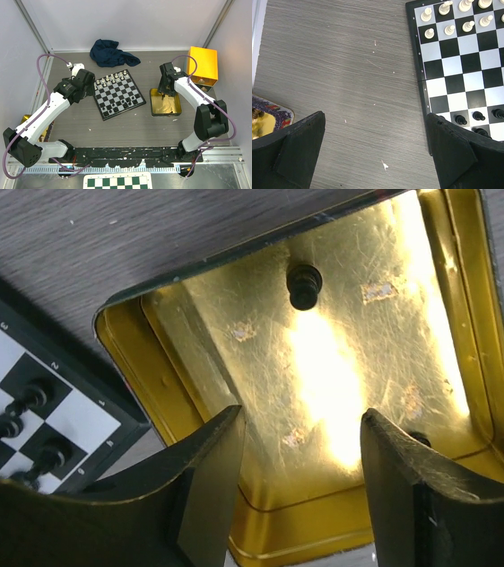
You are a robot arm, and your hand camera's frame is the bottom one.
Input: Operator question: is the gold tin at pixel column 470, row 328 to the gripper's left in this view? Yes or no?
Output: No.
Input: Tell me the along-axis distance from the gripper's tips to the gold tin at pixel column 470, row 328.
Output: 2.8 inches.
